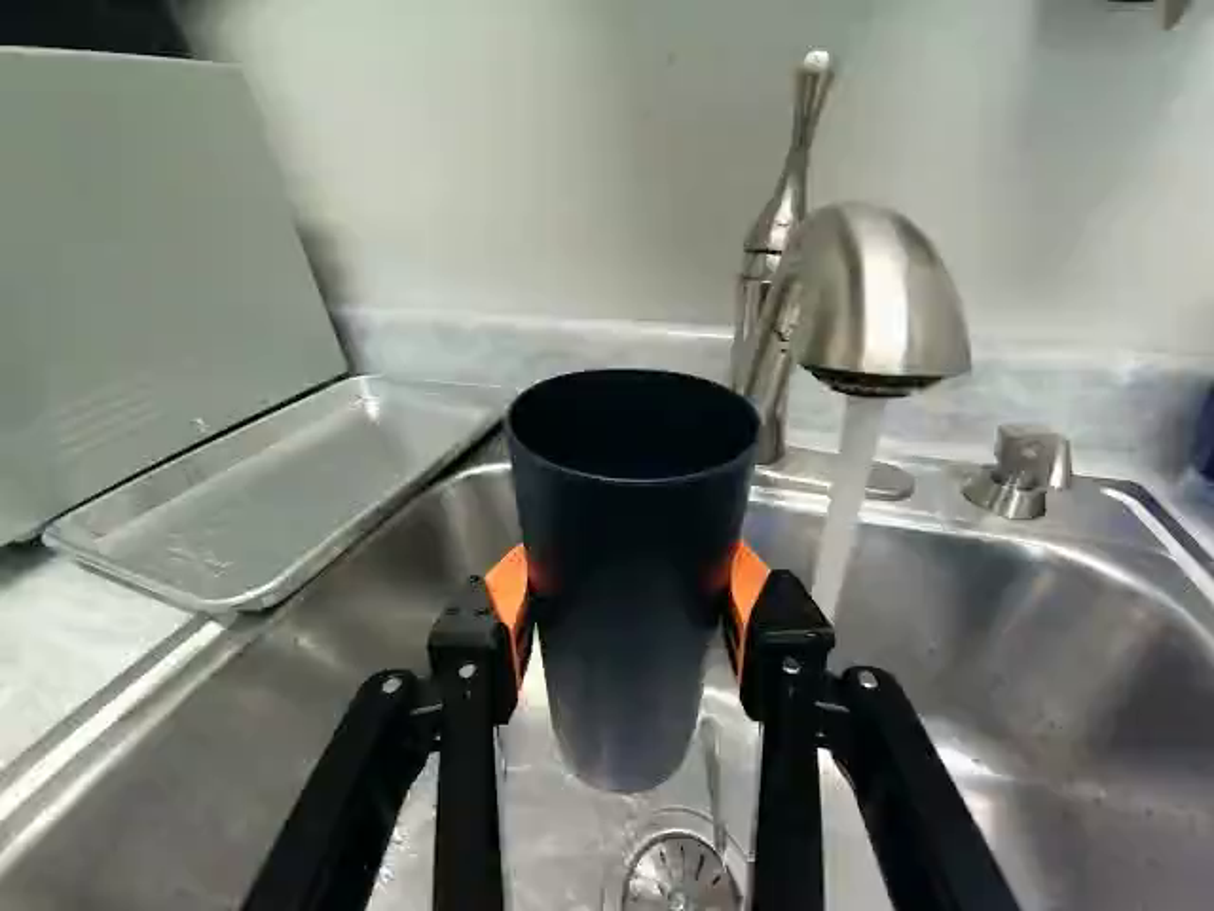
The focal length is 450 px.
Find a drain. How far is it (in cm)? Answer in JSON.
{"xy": [676, 872], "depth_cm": 33.7}
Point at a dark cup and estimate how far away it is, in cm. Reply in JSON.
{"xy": [634, 460], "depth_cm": 18.4}
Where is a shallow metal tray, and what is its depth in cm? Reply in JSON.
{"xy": [238, 520], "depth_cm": 35.4}
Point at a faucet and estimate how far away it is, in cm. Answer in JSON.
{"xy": [848, 298], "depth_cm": 14.0}
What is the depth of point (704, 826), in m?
0.355
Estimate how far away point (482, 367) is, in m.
0.522
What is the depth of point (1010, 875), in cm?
30.3
